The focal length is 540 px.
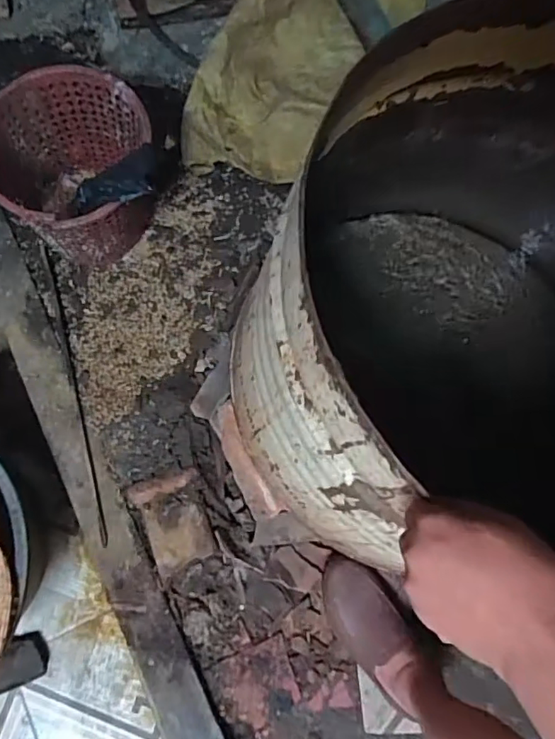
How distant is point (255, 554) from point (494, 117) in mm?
748

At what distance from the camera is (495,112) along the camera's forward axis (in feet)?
2.394

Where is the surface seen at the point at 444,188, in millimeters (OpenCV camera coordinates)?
(242, -274, 861)

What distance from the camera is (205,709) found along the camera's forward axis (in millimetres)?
881

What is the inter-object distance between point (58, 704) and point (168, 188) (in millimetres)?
1050

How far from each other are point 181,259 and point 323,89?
0.528m

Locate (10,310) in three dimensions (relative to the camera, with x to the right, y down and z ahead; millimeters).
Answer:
(-535, -120, 1006)

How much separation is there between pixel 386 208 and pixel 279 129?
415 millimetres

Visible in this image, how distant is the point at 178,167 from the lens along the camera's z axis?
3.794 ft

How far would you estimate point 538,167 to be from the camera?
2.611ft

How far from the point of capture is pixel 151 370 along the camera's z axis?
3.277 ft

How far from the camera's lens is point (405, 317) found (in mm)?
909

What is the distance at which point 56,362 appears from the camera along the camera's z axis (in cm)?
98.2

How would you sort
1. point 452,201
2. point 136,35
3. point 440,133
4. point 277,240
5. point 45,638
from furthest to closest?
point 136,35, point 45,638, point 452,201, point 440,133, point 277,240

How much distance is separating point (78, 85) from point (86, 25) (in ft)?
1.455

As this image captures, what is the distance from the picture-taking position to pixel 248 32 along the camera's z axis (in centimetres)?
113.9

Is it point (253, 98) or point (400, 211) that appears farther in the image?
point (253, 98)

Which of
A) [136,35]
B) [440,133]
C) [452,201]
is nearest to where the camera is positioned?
[440,133]

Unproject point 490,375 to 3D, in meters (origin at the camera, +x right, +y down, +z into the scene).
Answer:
(0.317, 0.006, 0.900)

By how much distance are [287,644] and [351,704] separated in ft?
0.470

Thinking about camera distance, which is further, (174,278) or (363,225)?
(174,278)

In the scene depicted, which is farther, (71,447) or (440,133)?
(71,447)

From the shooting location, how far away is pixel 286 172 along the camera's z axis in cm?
114.9
